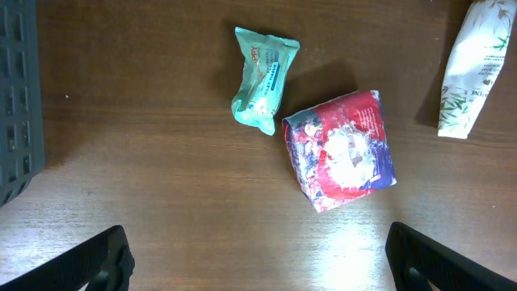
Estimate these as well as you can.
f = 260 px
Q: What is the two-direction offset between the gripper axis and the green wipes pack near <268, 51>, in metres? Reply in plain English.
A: Aligning the claw with the green wipes pack near <268, 51> in the gripper frame takes 0.01 metres right and 0.04 metres up.
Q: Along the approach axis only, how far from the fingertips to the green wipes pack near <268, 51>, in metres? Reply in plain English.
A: The forward offset of the green wipes pack near <268, 51> from the gripper's fingertips along the approach axis is 0.26 metres.
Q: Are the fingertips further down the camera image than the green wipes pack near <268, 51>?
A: Yes.
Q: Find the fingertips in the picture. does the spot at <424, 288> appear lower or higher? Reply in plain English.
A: The spot at <424, 288> is lower in the picture.
